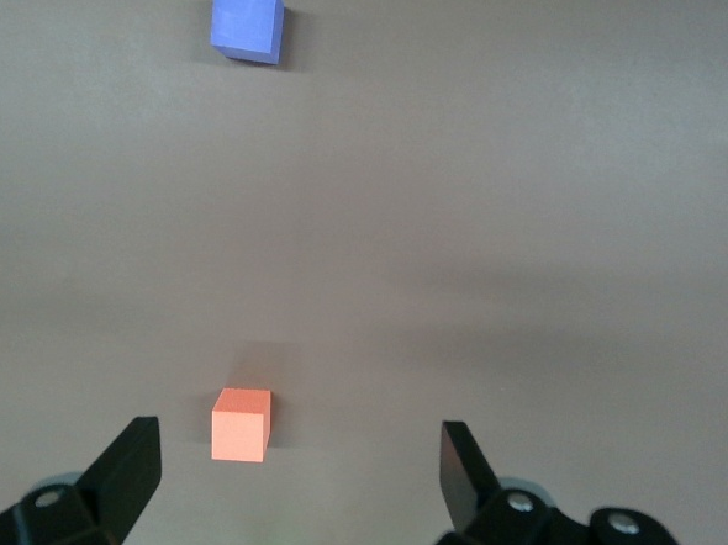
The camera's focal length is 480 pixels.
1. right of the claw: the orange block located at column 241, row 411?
no
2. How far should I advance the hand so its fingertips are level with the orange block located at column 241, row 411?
roughly 37.8 centimetres
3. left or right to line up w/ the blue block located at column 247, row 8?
left
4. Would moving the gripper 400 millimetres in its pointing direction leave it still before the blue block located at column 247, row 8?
no
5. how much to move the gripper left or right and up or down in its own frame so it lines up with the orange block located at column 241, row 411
9.7 centimetres to the left, 16.7 centimetres down
